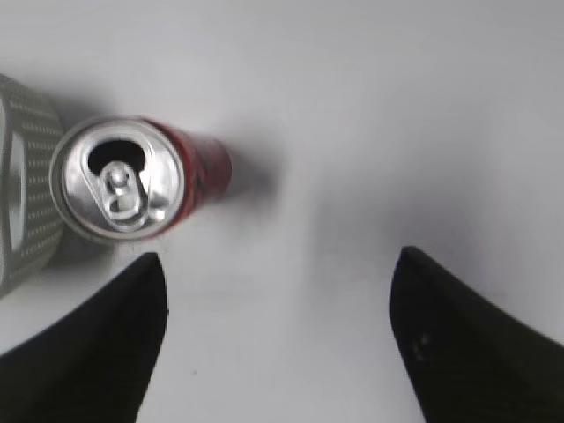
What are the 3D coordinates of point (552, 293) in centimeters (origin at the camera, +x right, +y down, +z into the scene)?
(19.0, 7.0, 30.9)

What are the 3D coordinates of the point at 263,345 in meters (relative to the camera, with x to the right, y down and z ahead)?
(-0.015, 0.108, 0.314)

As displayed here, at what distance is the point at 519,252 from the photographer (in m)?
0.306

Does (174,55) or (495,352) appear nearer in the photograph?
(495,352)

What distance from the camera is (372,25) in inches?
11.48

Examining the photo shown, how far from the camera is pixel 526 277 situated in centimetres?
30.7

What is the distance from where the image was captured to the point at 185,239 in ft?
1.007

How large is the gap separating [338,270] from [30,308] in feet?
0.731

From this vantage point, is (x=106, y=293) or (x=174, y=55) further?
(x=174, y=55)

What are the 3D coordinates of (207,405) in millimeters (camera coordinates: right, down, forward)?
(-56, 154, 320)

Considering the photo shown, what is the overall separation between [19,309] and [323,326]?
8.61 inches

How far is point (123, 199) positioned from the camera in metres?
0.155

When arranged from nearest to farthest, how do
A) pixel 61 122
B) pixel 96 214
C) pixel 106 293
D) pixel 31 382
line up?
pixel 31 382 < pixel 106 293 < pixel 96 214 < pixel 61 122

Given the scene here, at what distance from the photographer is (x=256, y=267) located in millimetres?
309

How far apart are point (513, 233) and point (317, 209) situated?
137 millimetres

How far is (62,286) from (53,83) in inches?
5.60

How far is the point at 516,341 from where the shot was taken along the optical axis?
0.076m

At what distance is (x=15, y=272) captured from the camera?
0.734 feet

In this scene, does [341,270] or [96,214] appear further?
[341,270]

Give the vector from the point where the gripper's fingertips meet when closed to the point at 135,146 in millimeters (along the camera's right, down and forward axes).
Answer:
(-54, -43, 39)

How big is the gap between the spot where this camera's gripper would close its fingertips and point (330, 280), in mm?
194

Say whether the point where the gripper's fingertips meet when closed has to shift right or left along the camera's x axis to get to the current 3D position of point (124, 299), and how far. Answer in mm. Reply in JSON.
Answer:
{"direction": "left", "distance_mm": 33}

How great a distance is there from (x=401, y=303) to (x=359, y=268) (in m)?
0.198

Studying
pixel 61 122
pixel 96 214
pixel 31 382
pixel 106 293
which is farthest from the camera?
pixel 61 122

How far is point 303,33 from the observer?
0.293 metres

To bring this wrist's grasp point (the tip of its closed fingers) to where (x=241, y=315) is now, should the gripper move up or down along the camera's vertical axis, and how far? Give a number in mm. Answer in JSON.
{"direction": "down", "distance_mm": 61}

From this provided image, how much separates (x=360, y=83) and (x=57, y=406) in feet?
0.882
